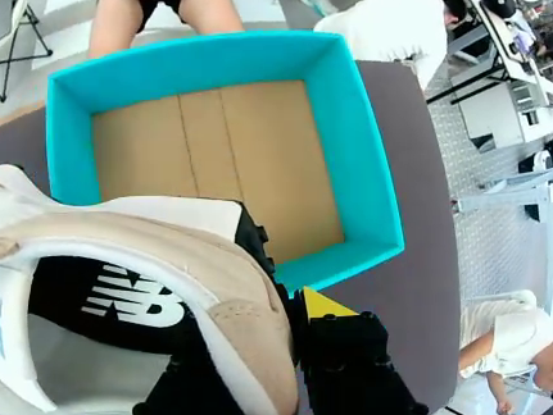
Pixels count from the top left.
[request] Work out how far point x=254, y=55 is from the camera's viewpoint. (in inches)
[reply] Looks like 12.2 in.
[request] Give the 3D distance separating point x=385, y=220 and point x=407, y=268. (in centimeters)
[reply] Around 22.4 cm.
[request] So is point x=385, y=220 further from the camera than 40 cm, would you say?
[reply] Nope.
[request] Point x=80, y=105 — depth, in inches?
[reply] Roughly 10.9 in.
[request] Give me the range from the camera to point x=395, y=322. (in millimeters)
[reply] Somewhere near 476 mm.
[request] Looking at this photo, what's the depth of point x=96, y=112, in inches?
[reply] Looks like 12.5 in.
